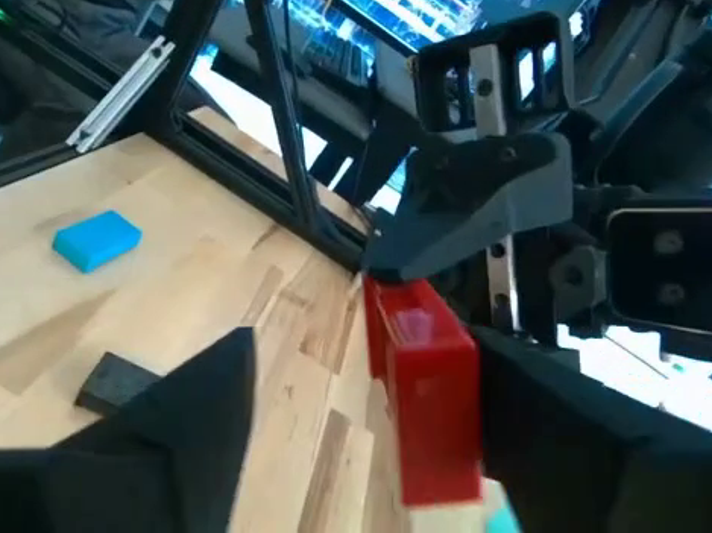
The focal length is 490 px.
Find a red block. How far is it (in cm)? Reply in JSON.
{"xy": [422, 345], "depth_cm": 8.8}
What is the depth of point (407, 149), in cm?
91.7
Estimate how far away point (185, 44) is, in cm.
52.3
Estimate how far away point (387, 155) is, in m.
0.931
